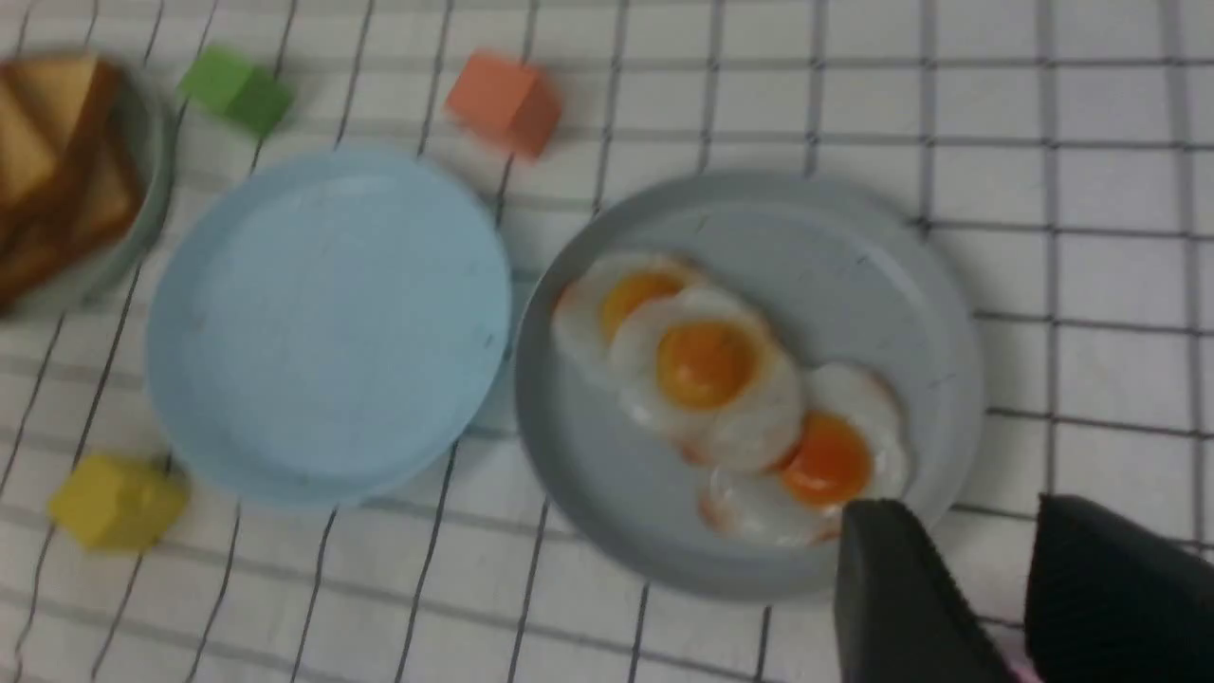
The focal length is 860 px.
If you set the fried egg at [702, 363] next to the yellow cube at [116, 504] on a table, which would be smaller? the yellow cube
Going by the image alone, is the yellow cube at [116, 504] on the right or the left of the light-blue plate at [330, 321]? left
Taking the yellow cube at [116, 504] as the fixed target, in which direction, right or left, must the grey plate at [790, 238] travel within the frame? left
